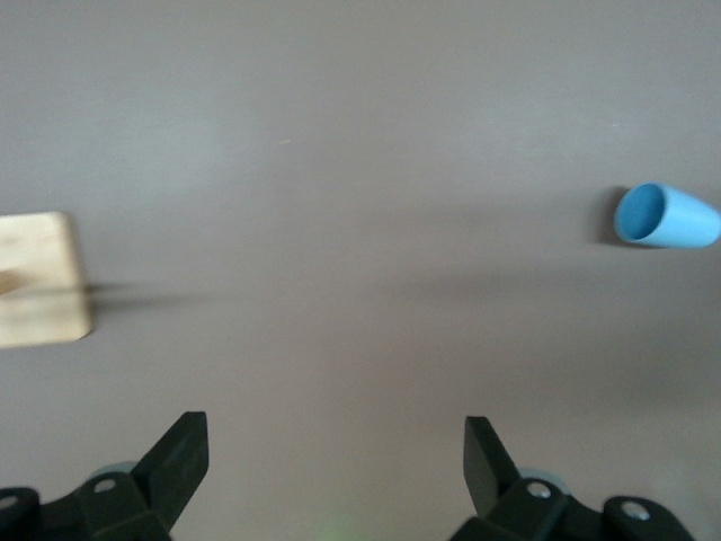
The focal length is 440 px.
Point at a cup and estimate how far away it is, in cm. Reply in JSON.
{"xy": [657, 214], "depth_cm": 53.9}
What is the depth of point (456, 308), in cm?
60.5
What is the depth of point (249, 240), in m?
0.557
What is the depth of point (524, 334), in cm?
62.3
